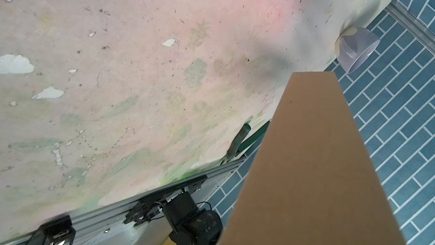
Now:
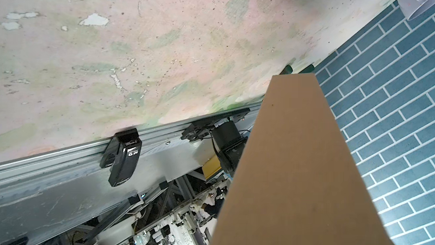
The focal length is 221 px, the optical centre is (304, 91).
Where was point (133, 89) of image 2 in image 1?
[76, 165]
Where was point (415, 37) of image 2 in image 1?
[357, 87]
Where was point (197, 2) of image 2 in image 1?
[156, 70]
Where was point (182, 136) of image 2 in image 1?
[126, 219]
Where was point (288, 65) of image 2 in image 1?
[246, 124]
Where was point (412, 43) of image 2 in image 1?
[355, 92]
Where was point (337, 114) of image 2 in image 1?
hidden
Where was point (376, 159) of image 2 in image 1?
hidden
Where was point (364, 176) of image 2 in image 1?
hidden
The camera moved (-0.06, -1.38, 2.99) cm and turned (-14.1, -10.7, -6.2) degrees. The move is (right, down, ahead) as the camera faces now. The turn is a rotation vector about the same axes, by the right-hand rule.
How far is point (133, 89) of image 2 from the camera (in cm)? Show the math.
Match in image 1: (76, 165)
Lens distortion: small, but non-square pixels can throw off triangulation
Depth by eye: about 27.4 cm
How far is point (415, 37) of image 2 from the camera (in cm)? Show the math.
Match in image 1: (357, 87)
Lens distortion: small
With the camera's turn undone = (357, 87) rotated by (14.1, 10.7, 6.2) degrees = (409, 38)
Shift in x = 409 - 415 = -6 px, too small to triangulate
Depth by eye: about 66.7 cm
